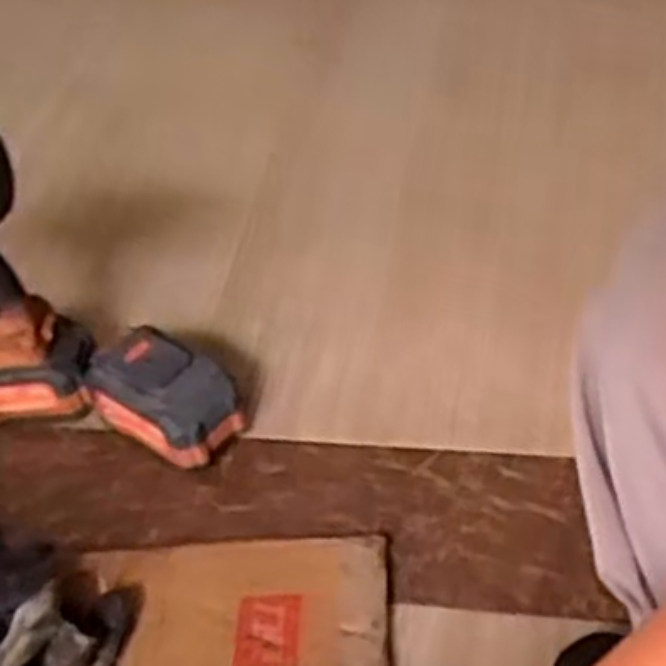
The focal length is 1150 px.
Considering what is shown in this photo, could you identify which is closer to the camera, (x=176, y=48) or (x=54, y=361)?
(x=54, y=361)

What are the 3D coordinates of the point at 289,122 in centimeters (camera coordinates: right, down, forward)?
(-5.7, -27.5, 153.3)

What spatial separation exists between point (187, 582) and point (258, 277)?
36.1 centimetres

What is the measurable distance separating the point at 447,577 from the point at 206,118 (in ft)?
2.84

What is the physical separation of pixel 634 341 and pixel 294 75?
3.808 feet

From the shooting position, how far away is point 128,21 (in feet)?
4.86

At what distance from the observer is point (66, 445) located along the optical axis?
1.01 m

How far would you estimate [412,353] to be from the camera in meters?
1.07

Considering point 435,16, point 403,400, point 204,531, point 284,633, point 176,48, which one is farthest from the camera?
point 435,16

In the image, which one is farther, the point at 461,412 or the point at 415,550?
the point at 461,412

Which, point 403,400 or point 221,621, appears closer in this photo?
point 221,621

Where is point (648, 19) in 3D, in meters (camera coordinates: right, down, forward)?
(0.452, -0.448, 1.685)

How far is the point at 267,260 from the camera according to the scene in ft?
3.83

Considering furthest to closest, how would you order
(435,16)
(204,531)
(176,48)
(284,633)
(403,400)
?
1. (435,16)
2. (176,48)
3. (403,400)
4. (204,531)
5. (284,633)

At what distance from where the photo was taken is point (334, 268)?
3.868 ft

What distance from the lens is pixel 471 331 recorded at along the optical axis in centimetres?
109.0

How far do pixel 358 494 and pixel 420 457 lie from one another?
0.212ft

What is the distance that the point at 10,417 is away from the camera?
101.8 cm

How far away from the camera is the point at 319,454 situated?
98.2cm

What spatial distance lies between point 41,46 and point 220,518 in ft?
2.90

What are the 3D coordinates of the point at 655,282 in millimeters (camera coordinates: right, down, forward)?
(104, -16, 374)

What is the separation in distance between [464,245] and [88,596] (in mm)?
539

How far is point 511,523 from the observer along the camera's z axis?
0.90 metres
